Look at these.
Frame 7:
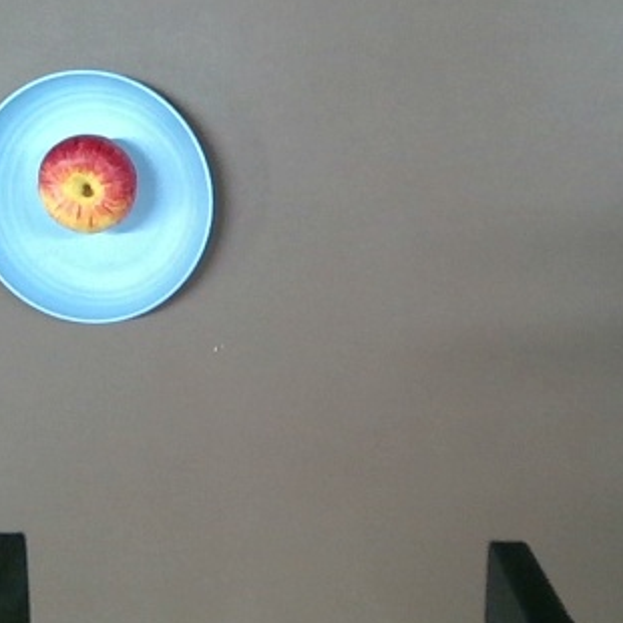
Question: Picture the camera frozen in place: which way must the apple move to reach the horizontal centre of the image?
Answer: Right

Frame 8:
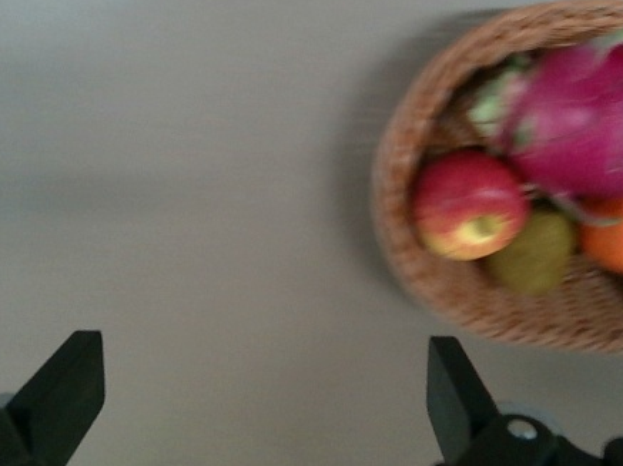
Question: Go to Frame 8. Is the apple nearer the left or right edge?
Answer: Right

